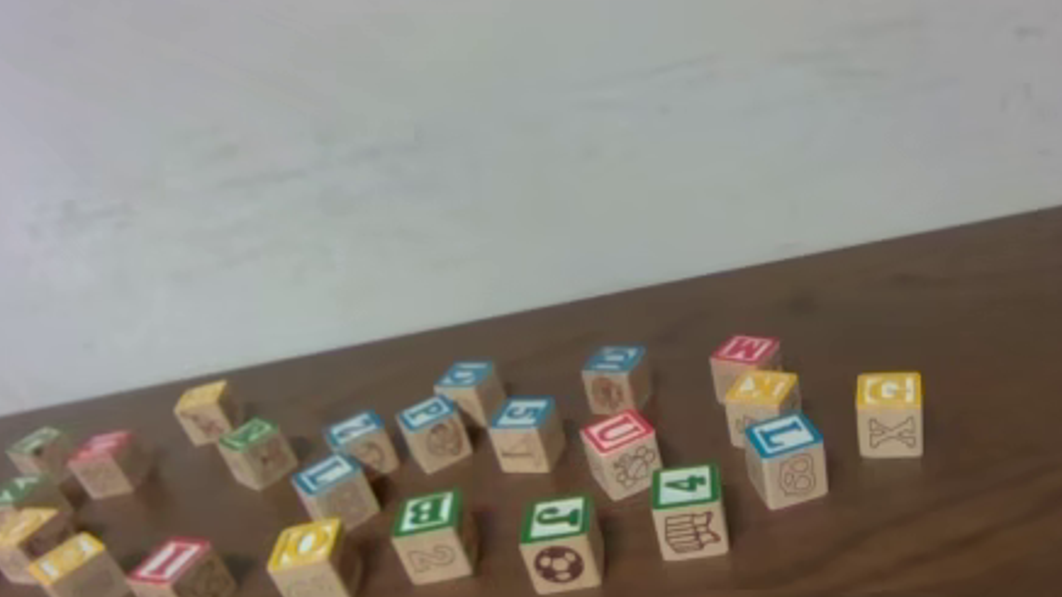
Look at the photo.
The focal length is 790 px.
In reality, the block at column 559, row 542 is 33mm wide.
The scene depth at the block at column 559, row 542 is 338mm.
In this image, the depth of the wooden cube at column 179, row 583 is roughly 366mm.
Going straight from the wooden cube at column 179, row 583 to the block at column 559, row 542 covers 184mm.
